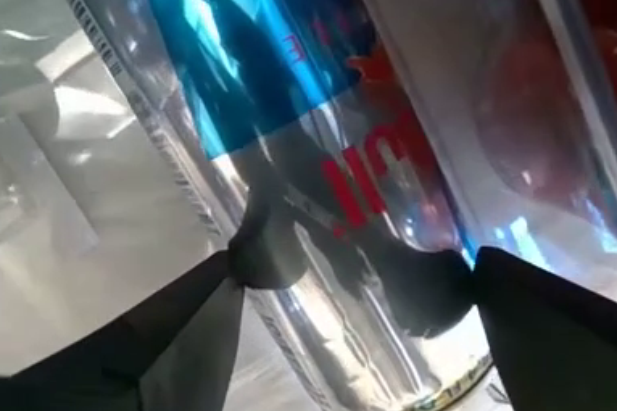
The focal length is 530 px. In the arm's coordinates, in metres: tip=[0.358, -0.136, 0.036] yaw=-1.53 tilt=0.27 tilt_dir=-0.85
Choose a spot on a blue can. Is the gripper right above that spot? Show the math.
Blue can: pixel (324, 165)
Spot straight below the gripper: (367, 272)
Error right in the picture ~ -0.013 m
Error up in the picture ~ 0.025 m
Picture right, in the arm's axes = (cos(yaw), sin(yaw)) = (cos(-1.53), sin(-1.53)) = (0.041, -0.999)
Picture up, in the arm's axes = (-sin(yaw), cos(yaw)) = (0.999, 0.041)
Move = error right * picture right + error up * picture up = -0.013 * (0.041, -0.999) + 0.025 * (0.999, 0.041) = (0.024, 0.014) m
New position = tip + move = (0.358, -0.136) + (0.024, 0.014) = (0.382, -0.122) m
Length of the move = sqrt(0.024**2 + 0.014**2) = 0.028 m
Lined up (within 0.02 m)? 0.028 >= 0.02, so no
